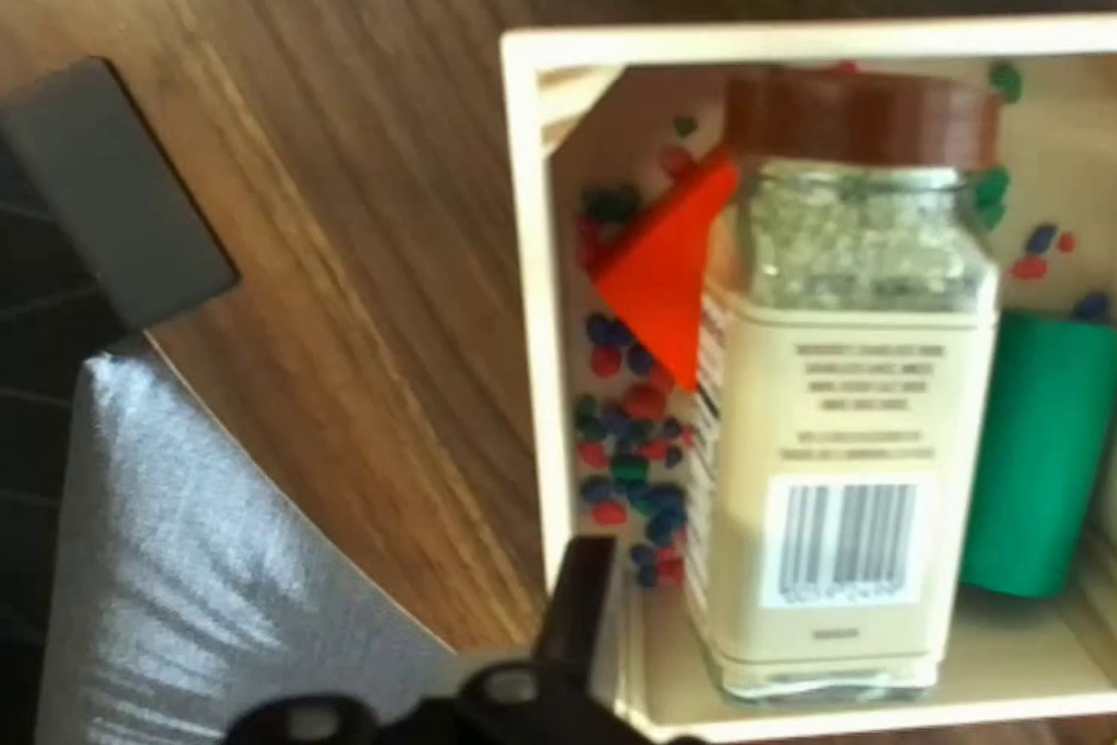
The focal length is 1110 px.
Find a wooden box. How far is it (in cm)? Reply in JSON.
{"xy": [918, 38], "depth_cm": 17.1}
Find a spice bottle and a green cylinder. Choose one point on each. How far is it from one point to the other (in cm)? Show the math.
Spice bottle: at (841, 426), depth ≈ 17.1 cm
Green cylinder: at (1048, 456), depth ≈ 23.7 cm
Difference across the image ≈ 5.2 cm
Depth difference = 23.7 - 17.1 = 6.6 cm
Distance = sqrt(difference across the image^2 + depth difference^2) = sqrt(5.2^2 + 6.6^2) = 8.4 cm
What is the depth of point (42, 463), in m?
1.340
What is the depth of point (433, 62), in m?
0.226
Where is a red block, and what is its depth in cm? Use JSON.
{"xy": [668, 270], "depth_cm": 20.2}
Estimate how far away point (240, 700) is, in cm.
100.8
